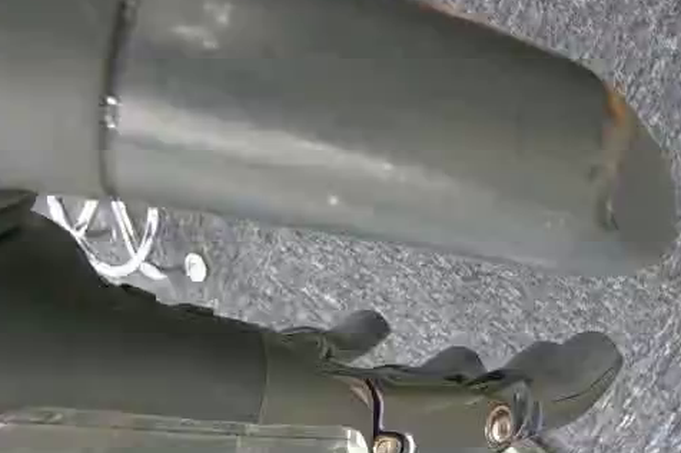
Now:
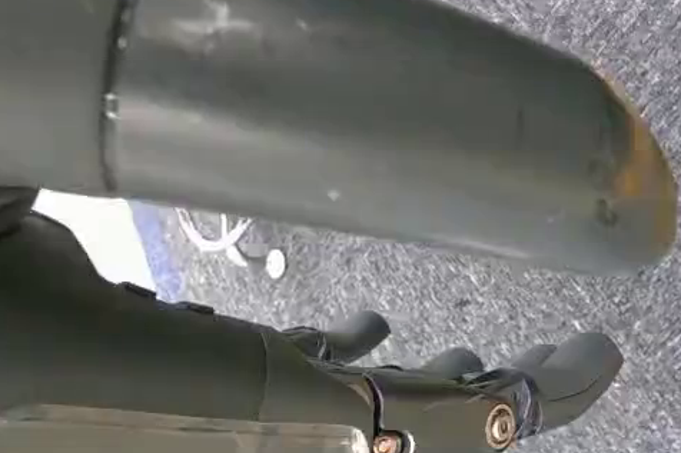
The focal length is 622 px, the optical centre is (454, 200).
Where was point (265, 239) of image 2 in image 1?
[178, 250]
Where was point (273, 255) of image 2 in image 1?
[193, 261]
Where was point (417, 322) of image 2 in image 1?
[354, 269]
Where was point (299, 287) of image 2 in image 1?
[229, 281]
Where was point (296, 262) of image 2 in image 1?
[217, 257]
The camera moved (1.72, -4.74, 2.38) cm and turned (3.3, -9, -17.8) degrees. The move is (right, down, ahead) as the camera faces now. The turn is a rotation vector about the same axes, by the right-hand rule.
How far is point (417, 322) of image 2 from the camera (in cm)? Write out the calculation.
Match in image 1: (354, 269)
Lens distortion: small
Without the rotation = (354, 269) rotated by (-3.3, 9, 17.8) degrees = (429, 285)
Parallax in y = 285 - 322 = -37 px
Pixels from centre = 285 - 200 = 85 px
Depth = (focal length * move down - pixels from centre * move ahead) / parallax = (622 * (-4.74) - 85 * 2.38) / (-37) = (-2948.28 - 202.3) / (-37) = -3150.58 / (-37) = 85.2 cm
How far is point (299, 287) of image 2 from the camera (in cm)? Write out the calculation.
Match in image 1: (229, 281)
Lens distortion: small
Without the rotation = (229, 281) rotated by (-3.3, 9, 17.8) degrees = (313, 257)
Parallax in y = 257 - 287 = -30 px
Pixels from centre = 257 - 200 = 57 px
Depth = (focal length * move down - pixels from centre * move ahead) / parallax = (622 * (-4.74) - 57 * 2.38) / (-30) = (-2948.28 - 135.66) / (-30) = -3083.94 / (-30) = 102.8 cm
